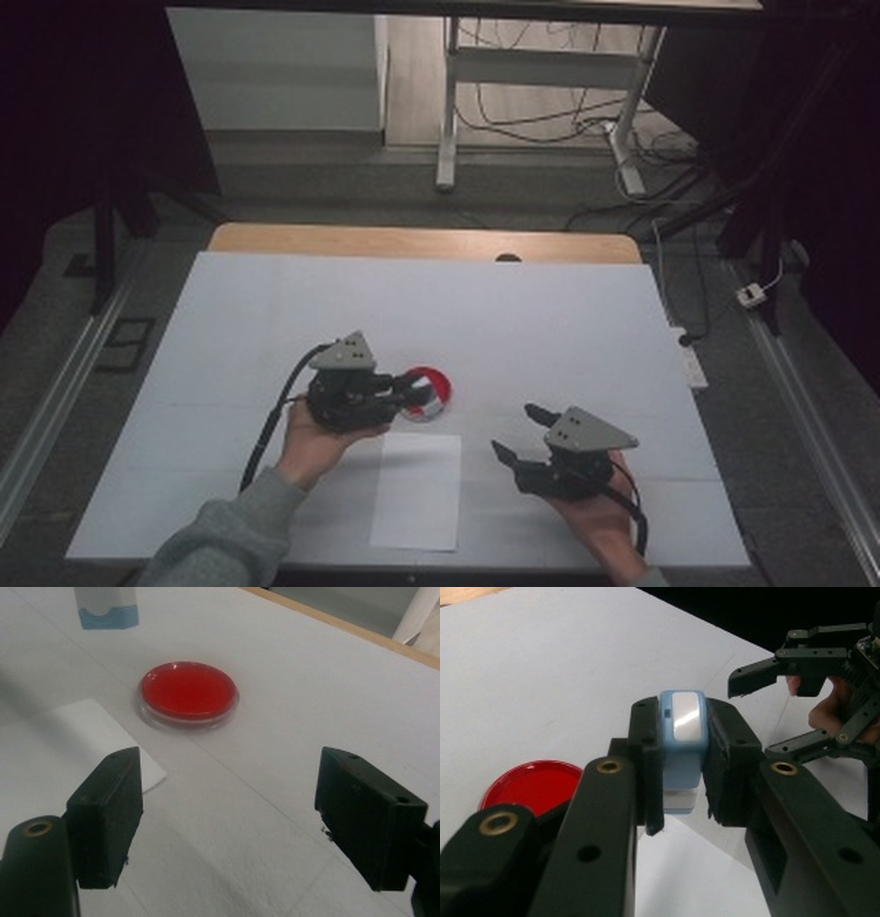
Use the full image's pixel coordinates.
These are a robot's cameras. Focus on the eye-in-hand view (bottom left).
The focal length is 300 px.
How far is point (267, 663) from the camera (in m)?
0.31
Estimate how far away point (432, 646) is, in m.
2.00
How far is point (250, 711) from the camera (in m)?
0.25
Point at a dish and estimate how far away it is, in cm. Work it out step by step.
Location: (187, 691)
Edges: (142, 693), (237, 693)
Size in the image = 237 - 142 = 95 px
Real size ≈ 7.3 cm
Depth = focal length * real size / size in the image = 300 * 7.3 / 95 = 23.1 cm
